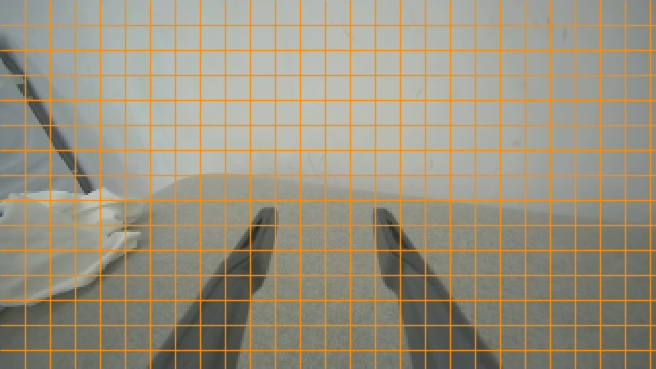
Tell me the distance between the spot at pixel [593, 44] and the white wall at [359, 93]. 320 millimetres.
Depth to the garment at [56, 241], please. 240 millimetres.
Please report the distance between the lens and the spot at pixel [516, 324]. 187 millimetres.
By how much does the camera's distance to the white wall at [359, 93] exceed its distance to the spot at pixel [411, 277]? 389 millimetres.
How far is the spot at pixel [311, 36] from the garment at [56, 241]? 449 millimetres.
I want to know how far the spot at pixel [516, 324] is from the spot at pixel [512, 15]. 364 millimetres.
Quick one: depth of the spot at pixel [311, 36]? 443 millimetres.
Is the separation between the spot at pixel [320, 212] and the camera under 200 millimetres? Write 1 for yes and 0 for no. 0
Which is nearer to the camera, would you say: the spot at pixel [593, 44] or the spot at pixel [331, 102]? The spot at pixel [593, 44].
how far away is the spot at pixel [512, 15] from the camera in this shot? 315 millimetres.
